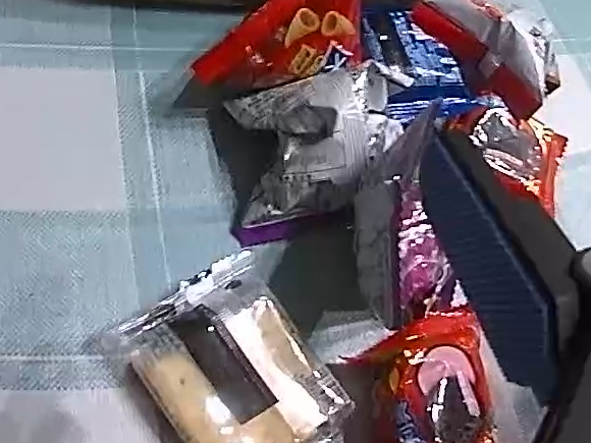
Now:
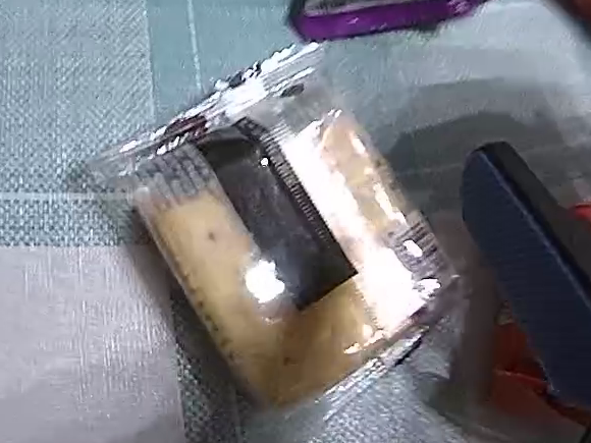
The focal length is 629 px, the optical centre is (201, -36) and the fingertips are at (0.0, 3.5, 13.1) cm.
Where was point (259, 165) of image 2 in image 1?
[211, 336]
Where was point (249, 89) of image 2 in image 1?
[203, 284]
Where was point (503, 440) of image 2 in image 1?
out of view
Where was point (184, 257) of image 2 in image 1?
[165, 393]
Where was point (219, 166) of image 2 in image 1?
[185, 337]
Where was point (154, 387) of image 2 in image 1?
out of view
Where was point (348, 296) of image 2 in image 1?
[274, 416]
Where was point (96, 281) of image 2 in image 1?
[104, 410]
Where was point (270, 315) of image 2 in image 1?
[223, 428]
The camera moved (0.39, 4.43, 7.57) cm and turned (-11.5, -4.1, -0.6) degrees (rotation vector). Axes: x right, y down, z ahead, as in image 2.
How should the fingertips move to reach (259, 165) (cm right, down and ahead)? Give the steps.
In image 1: (211, 336)
Lens distortion: too large to triangulate
Estimated depth ~ 14.2 cm
Right of the camera ~ 1.4 cm
Down from the camera ~ 4.7 cm
Offset = (right, down, depth) - fingertips = (1.4, 4.7, 14.2) - (0.0, 3.5, 13.1) = (1.4, 1.2, 1.1) cm
Would the fingertips close on that exact spot? maybe
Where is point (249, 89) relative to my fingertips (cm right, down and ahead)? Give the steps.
In image 1: (203, 284)
Lens distortion: too large to triangulate
Estimated depth ~ 15.9 cm
Right of the camera = (x - centre x) * depth / focal length = (249 - 201) * 15.9 / 629 = 1.2 cm
Down from the camera = (y - centre y) * depth / focal length = (89 - (-36)) * 15.9 / 629 = 3.2 cm
Offset = (right, down, depth) - fingertips = (1.2, 3.2, 15.9) - (0.0, 3.5, 13.1) = (1.2, -0.3, 2.8) cm
Would the fingertips close on that exact spot? no
